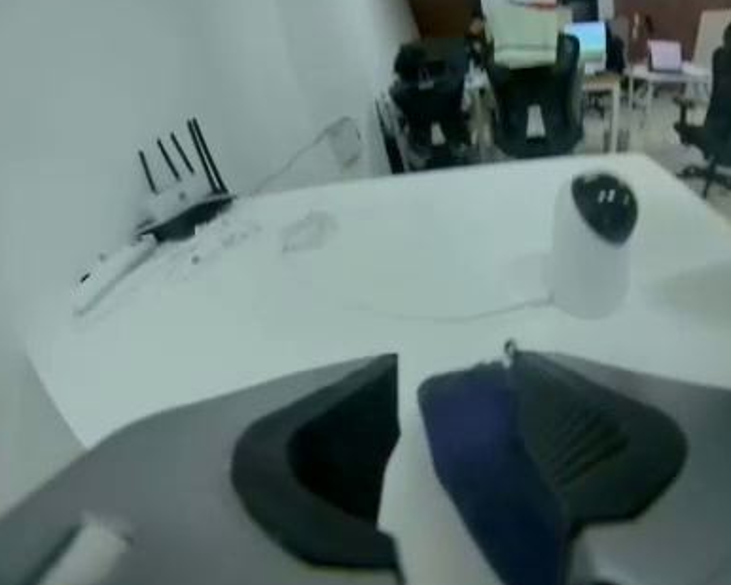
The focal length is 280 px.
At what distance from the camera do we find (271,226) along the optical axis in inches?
21.08

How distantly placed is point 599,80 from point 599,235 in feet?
6.973

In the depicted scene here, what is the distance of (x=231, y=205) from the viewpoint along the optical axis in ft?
2.319

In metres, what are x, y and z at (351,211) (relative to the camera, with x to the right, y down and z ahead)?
(-0.028, -0.139, 0.492)

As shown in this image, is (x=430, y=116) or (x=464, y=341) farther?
(x=430, y=116)

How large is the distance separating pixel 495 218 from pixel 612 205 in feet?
0.704

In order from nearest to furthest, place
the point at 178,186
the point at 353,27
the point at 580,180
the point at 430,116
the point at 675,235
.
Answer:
the point at 580,180, the point at 675,235, the point at 178,186, the point at 353,27, the point at 430,116

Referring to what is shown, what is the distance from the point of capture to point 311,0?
90.8 centimetres

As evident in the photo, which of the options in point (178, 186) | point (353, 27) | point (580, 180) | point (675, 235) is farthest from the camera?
point (353, 27)

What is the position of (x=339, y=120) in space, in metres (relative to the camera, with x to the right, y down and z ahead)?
(-0.165, -0.839, 1.281)

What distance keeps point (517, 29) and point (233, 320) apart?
4.763ft

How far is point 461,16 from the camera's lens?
306.1cm

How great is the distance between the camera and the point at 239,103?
93.6cm

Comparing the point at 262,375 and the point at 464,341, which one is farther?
the point at 262,375

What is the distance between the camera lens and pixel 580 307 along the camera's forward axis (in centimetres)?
20.0

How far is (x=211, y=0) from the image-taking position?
2.296ft

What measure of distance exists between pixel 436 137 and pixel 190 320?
1952 millimetres

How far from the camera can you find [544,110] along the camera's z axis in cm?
106.3

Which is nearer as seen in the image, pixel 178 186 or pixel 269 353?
pixel 269 353

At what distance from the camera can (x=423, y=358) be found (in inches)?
9.43

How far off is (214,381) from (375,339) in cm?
16.5

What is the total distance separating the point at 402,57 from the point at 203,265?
5.455ft

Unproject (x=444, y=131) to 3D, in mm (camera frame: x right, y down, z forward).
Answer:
(517, -1126, 1741)
